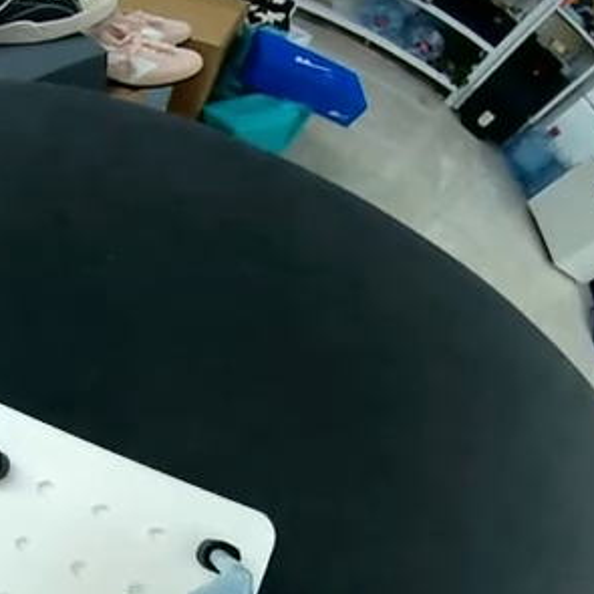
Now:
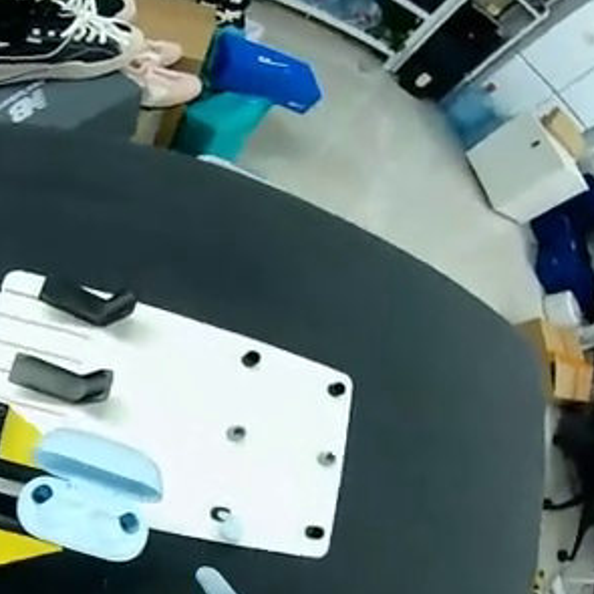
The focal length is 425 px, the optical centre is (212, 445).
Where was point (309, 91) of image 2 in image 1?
[354, 101]
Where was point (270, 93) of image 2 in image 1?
[308, 99]
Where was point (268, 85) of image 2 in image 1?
[306, 89]
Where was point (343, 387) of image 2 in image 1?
[231, 550]
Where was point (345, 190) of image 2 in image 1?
hidden
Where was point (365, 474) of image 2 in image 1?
out of view
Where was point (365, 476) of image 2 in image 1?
out of view
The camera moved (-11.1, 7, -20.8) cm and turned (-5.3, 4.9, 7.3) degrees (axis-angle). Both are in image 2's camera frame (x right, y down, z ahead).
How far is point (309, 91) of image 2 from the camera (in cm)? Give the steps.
Match in image 1: (354, 101)
Lens distortion: too large to triangulate
Depth ≈ 93.4 cm
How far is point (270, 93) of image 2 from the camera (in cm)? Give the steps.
Match in image 1: (308, 99)
Lens distortion: too large to triangulate
Depth ≈ 93.6 cm
